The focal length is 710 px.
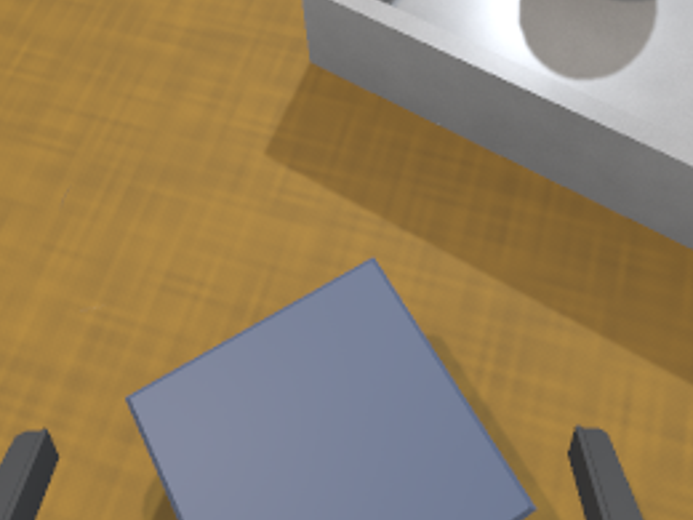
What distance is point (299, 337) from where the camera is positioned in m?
0.134

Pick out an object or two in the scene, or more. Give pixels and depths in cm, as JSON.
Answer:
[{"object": "block", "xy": [323, 470], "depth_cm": 12.5}, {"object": "tray", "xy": [689, 41], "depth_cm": 21.4}]

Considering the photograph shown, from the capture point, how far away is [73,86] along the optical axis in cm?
21.9

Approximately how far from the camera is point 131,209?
0.666ft

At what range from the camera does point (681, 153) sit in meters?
0.165

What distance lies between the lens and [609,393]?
181 mm

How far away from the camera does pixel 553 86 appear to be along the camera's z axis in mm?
173

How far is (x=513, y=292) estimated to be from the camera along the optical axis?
0.191 m

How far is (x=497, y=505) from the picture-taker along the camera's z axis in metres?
0.122
